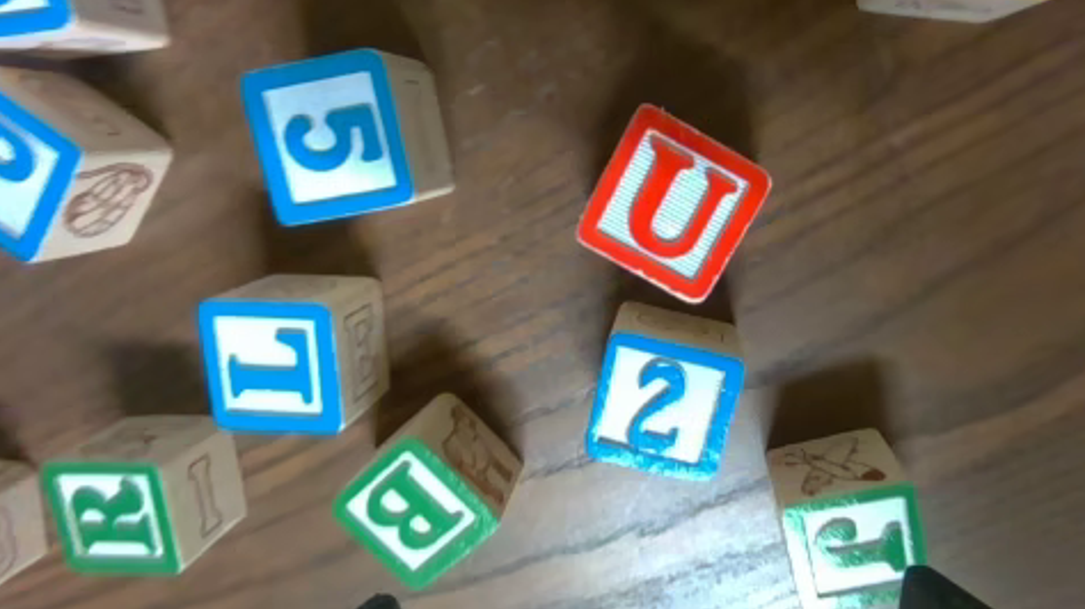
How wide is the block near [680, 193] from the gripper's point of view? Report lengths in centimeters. 3
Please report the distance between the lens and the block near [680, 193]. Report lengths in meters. 0.15
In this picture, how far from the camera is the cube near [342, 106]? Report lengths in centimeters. 15
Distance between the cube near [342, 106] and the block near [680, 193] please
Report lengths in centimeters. 7
